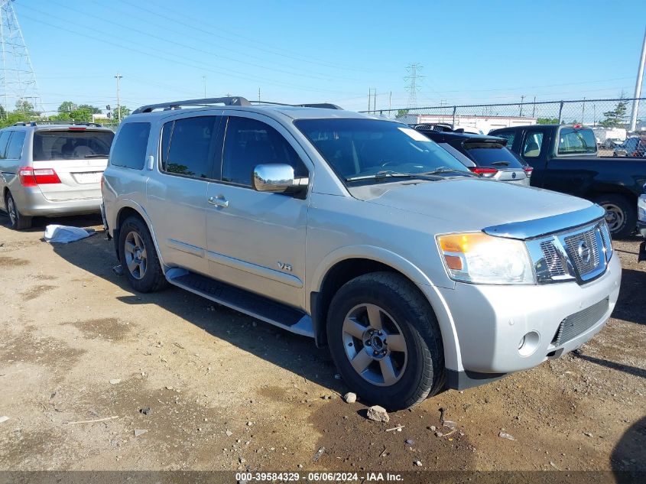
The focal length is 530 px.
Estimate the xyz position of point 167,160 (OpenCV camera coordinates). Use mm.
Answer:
(-1507, -783, 5109)

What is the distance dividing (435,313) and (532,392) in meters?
1.19

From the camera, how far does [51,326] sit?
4848 millimetres

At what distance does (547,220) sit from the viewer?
3.06 m

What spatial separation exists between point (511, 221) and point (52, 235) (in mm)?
7659

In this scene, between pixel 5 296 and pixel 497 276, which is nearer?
pixel 497 276

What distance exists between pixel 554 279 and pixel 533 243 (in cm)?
24

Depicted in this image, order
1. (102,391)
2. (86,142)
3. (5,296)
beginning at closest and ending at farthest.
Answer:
1. (102,391)
2. (5,296)
3. (86,142)

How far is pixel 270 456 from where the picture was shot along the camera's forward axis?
292cm

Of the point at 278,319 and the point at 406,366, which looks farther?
the point at 278,319

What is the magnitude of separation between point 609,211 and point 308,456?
727 centimetres

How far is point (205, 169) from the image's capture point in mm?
4590

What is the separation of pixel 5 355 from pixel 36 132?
5.61 m

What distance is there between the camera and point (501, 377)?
3.04 m

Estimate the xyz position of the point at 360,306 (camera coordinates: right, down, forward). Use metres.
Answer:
(0.23, 0.40, 3.30)

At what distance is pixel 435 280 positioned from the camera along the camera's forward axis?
289 centimetres

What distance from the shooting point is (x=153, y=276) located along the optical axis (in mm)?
5453

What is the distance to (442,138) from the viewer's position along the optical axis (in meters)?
8.51

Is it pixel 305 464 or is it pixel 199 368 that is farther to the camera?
pixel 199 368

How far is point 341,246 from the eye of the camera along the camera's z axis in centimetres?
336

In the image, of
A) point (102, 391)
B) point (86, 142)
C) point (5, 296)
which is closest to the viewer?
point (102, 391)

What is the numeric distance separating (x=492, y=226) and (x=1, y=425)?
3.18 meters

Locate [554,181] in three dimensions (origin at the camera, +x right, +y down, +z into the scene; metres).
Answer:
(3.81, -0.99, 8.70)
